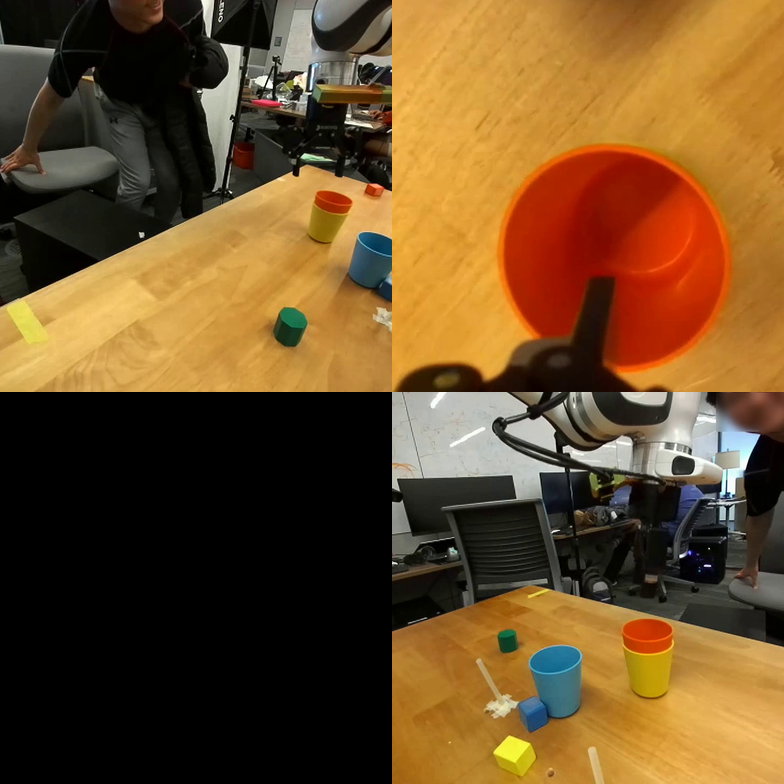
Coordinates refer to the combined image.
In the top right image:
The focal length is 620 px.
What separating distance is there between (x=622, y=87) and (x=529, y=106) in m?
0.047

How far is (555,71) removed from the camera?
30.9 centimetres

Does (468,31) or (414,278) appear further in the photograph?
(414,278)

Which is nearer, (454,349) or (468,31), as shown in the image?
(468,31)

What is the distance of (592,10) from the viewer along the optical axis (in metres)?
0.302

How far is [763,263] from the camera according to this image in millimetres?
298

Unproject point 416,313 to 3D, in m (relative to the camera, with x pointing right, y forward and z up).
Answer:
(-0.089, 0.338, -0.062)

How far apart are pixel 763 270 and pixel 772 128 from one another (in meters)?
0.069

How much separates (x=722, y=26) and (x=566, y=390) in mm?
226

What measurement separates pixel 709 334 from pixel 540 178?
140 mm

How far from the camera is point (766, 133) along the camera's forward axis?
0.291 metres

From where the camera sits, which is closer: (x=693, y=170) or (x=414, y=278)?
(x=693, y=170)

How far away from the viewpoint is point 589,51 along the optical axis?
0.305 metres

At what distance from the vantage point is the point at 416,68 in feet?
1.060

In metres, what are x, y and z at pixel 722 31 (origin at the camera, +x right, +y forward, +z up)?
(0.064, 0.291, 0.077)

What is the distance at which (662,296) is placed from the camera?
27.4 centimetres

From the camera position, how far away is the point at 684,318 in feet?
0.761
